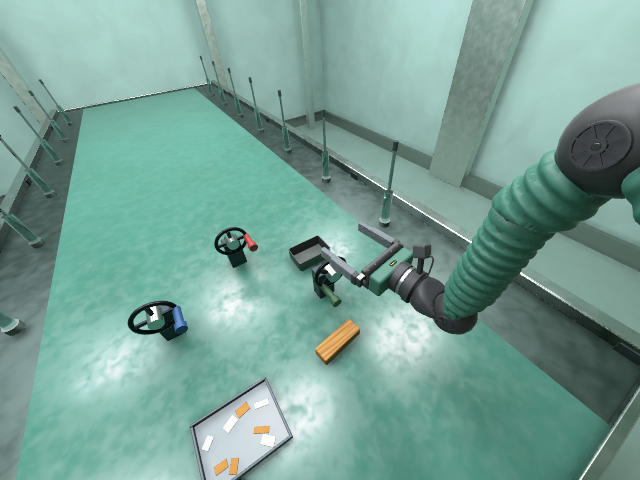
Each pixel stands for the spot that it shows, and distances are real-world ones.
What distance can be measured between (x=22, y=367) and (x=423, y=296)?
106.7 centimetres

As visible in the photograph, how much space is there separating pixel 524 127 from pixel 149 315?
2780 mm

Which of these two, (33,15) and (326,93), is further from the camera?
(326,93)

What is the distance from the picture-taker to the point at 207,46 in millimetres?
2929

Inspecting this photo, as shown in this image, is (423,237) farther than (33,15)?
No

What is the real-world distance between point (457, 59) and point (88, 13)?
11.523 ft

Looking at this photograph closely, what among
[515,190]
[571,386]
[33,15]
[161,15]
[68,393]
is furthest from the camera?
[161,15]

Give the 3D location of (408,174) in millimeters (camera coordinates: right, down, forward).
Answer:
(1018, -753, 2981)

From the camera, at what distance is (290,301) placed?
819mm

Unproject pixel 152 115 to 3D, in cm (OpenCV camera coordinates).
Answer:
(-150.5, -111.9, 232.9)

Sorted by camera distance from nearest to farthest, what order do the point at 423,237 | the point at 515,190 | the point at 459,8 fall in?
the point at 515,190 → the point at 423,237 → the point at 459,8

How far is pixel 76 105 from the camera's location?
9.177ft

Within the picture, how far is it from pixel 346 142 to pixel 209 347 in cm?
351.0

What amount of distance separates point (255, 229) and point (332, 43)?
3.694 meters

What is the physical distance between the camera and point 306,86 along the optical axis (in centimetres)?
372.6

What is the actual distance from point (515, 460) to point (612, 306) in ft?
6.134

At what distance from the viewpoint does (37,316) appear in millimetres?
835

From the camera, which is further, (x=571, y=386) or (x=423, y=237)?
(x=423, y=237)

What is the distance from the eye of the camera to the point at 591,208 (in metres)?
0.251

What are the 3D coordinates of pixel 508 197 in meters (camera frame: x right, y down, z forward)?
(0.217, -0.049, 0.298)

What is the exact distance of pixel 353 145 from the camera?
3.632 m

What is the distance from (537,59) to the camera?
1.879 metres

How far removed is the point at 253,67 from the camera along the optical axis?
11.459ft
